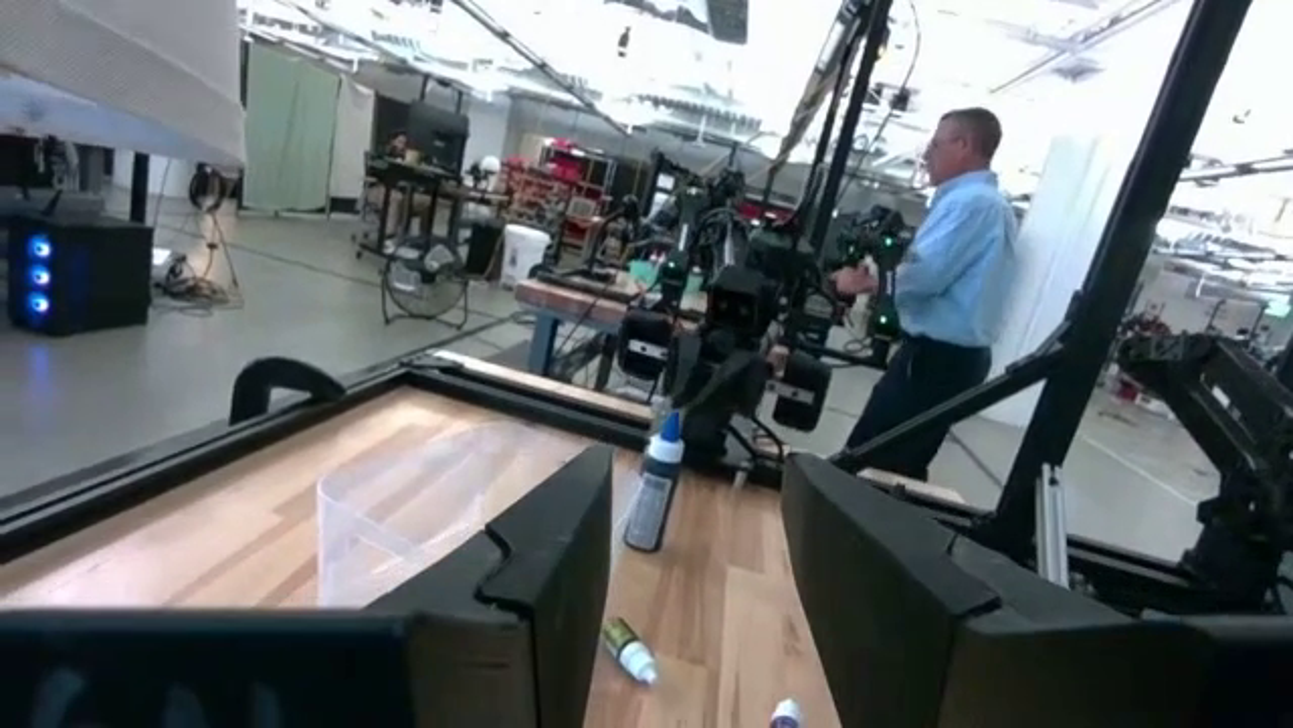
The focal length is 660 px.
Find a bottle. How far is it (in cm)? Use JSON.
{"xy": [661, 458], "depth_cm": 55.9}
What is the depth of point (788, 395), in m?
0.573
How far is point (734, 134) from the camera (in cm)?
522.5
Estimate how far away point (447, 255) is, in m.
5.099
